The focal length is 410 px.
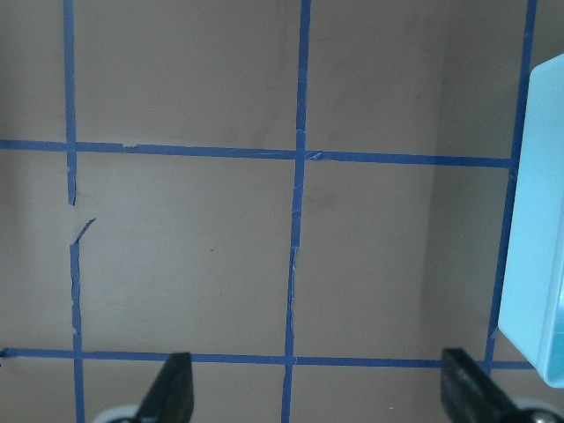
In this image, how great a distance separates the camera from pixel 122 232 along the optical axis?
1.484 ft

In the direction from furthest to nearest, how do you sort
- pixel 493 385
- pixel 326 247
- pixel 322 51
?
pixel 326 247
pixel 322 51
pixel 493 385

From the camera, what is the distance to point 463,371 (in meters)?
0.127

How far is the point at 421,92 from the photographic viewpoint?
1.426 ft

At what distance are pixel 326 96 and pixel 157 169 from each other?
0.198 m

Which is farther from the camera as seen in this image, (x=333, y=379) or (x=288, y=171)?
(x=333, y=379)

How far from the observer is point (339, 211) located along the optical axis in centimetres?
45.3

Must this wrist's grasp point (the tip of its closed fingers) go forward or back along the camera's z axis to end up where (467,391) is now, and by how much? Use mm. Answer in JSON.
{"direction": "back", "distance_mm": 36}

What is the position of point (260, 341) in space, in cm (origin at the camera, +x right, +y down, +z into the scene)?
(-3.1, 15.5, 47.6)

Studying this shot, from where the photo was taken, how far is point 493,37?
428 mm

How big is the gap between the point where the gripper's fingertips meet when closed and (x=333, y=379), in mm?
359

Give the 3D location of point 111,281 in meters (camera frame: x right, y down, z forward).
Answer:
(-0.199, 0.082, 0.461)

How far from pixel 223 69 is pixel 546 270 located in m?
0.385

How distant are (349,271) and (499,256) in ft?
0.566

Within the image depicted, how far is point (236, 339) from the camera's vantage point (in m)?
0.475

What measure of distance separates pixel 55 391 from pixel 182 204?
275 millimetres

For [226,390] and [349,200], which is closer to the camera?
[349,200]

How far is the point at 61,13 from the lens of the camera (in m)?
0.415

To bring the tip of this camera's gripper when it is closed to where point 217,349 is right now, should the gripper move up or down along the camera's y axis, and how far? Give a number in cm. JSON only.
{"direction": "down", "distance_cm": 10.5}

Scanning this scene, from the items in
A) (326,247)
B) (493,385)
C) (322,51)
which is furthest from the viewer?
(326,247)

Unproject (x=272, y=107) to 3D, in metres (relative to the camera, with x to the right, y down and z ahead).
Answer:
(-0.016, -0.107, 0.434)

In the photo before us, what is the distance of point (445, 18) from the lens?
42.3 centimetres

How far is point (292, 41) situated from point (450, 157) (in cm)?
21.1

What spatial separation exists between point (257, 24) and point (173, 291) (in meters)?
0.305

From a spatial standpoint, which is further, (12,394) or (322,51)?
(12,394)

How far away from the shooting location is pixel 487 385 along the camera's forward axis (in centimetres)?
11.7

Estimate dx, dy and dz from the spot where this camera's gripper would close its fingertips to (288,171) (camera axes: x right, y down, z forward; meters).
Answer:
(-0.009, -0.101, 0.285)
